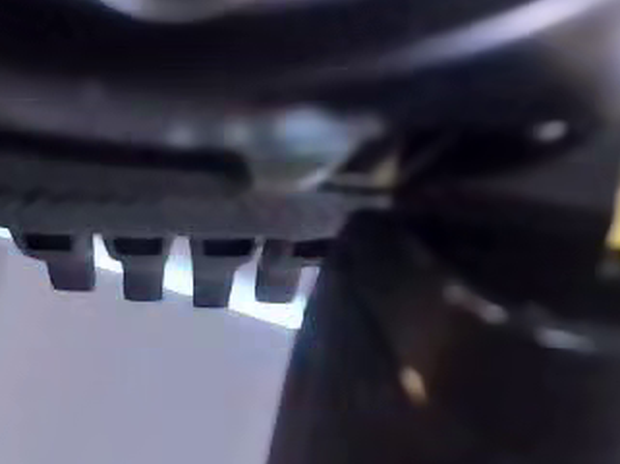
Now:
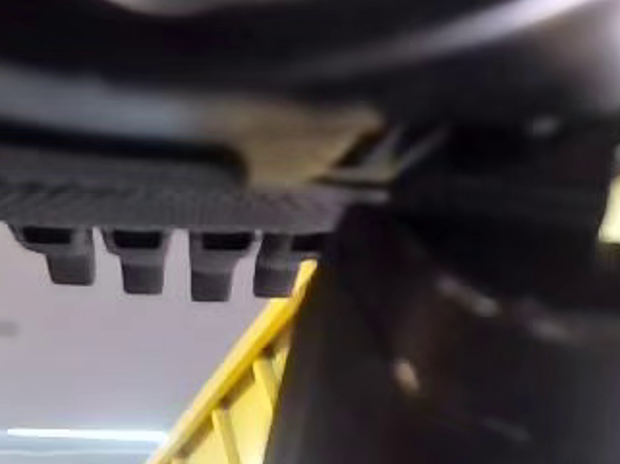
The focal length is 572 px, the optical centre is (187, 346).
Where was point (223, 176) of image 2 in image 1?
on the gripper
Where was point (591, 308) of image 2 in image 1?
on the gripper
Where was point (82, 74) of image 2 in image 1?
on the gripper
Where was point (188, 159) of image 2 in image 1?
on the gripper
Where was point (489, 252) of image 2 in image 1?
on the gripper
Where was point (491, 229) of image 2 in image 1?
on the gripper
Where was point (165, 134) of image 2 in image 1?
on the gripper
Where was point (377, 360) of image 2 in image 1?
on the gripper
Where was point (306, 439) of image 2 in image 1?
on the gripper
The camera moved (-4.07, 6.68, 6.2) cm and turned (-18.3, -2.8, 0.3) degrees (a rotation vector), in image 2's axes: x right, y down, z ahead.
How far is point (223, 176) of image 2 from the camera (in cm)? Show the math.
Same point in image 1: it moves with the camera, so can't triangulate
Depth by eye ≈ 6.2 cm
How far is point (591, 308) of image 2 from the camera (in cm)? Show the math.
Same point in image 1: it moves with the camera, so can't triangulate
Depth by eye ≈ 4.4 cm
